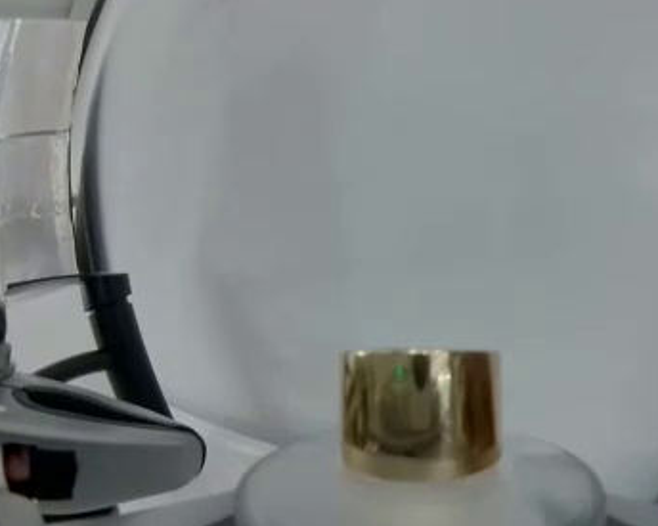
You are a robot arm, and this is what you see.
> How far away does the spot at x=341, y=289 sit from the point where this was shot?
Somewhere near 6.7 in.
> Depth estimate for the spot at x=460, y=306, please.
It's roughly 4.8 in from the lens.
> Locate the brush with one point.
I can't spot any brush.
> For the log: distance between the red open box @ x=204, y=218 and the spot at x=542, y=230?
I don't see any red open box in this image.
